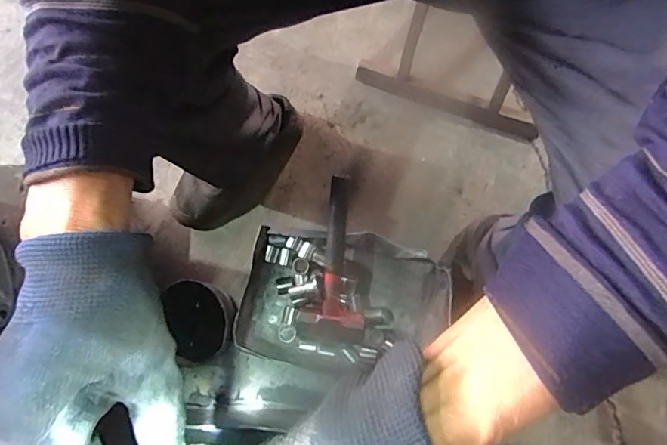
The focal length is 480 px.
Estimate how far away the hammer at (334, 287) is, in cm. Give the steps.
Opposite edges: (334, 175), (349, 342)
Physical size across the view: about 24.8 cm
Size in the image = sqrt((349 - 334)^2 + (342 - 175)^2) = 168 px
Depth = focal length * physical size / size in the image = 480 * 24.8 / 168 = 70.9 cm
